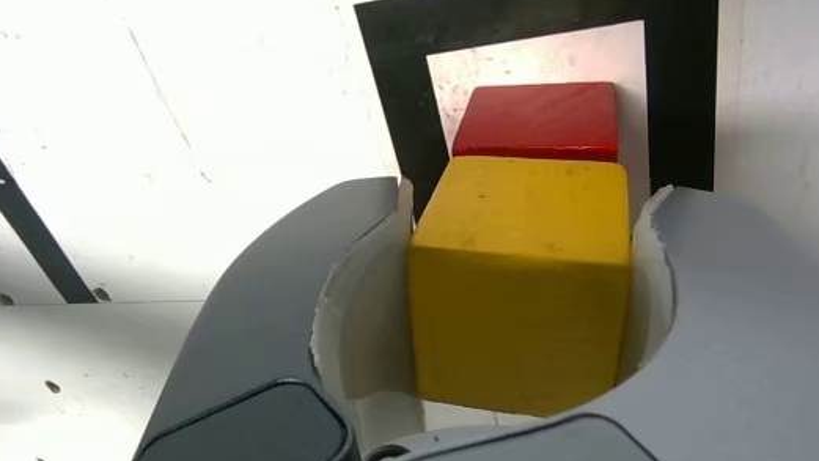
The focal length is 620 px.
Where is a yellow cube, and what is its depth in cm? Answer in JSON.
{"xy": [517, 255], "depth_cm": 10.6}
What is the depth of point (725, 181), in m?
0.185
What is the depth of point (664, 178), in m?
0.188
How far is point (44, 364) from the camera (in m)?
0.338
